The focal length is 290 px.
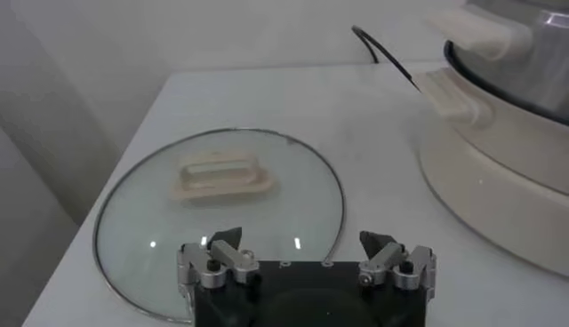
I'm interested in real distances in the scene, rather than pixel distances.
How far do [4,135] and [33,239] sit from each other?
20.6 cm

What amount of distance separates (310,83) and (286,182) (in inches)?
10.95

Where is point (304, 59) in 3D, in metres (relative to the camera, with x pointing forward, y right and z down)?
(0.622, 0.039, -0.223)

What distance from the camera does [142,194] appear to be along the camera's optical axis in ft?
1.15

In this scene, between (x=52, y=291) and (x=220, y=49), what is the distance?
485 mm

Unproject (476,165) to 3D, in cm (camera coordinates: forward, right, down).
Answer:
(27.9, 18.3, 0.1)

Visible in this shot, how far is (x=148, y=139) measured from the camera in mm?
438

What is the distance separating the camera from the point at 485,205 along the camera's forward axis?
282 mm

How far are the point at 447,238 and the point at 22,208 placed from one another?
0.72 m

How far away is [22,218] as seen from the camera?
1.813ft

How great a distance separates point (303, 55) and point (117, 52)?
1.230 feet

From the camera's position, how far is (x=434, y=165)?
0.34 meters

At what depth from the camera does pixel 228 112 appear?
0.49 metres

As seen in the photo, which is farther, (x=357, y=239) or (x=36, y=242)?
(x=36, y=242)

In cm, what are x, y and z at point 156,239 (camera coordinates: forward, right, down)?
(30.2, -13.4, 7.7)

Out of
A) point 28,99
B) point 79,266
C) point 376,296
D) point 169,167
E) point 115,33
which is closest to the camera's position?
point 376,296

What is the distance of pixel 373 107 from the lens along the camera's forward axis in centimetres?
50.3

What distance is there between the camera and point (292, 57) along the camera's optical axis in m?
0.62

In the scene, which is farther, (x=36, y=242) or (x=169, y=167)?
(x=36, y=242)

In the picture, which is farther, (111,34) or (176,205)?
(111,34)

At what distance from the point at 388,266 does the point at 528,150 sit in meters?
0.17

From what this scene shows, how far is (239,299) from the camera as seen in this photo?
0.437 ft

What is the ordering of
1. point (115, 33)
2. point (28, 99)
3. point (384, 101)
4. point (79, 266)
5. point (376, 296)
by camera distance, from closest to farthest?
1. point (376, 296)
2. point (79, 266)
3. point (384, 101)
4. point (115, 33)
5. point (28, 99)
